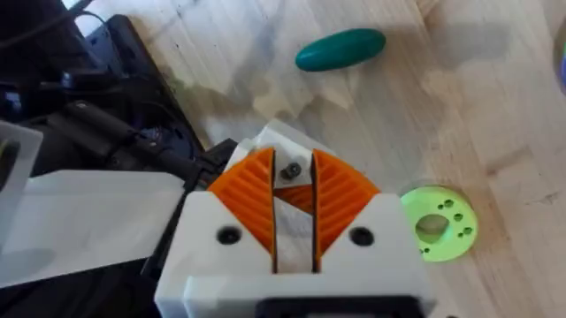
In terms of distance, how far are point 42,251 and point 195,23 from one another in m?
0.285

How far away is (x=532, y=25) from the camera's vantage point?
289mm

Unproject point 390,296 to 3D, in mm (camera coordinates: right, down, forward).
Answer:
(30, 41, 94)

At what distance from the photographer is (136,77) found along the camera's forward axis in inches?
14.93

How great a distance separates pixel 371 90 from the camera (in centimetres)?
33.9

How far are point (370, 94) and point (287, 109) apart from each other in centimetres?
9.2

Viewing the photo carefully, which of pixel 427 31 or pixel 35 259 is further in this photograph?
pixel 427 31

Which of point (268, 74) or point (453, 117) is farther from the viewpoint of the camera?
point (268, 74)

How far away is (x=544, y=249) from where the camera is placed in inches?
13.68

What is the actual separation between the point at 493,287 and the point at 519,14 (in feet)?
0.968

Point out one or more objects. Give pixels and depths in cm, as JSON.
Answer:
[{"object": "teal vegetable", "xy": [340, 48], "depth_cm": 30.7}]

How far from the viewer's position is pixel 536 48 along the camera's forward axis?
11.54 inches

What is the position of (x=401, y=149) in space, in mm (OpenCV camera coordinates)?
(124, -5, 351)

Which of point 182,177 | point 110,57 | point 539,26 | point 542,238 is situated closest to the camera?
point 182,177

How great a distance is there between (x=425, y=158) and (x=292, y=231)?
0.607 feet

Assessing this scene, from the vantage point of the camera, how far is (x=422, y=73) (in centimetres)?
32.3

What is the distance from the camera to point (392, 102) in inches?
13.33

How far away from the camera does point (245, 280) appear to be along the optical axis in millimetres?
97
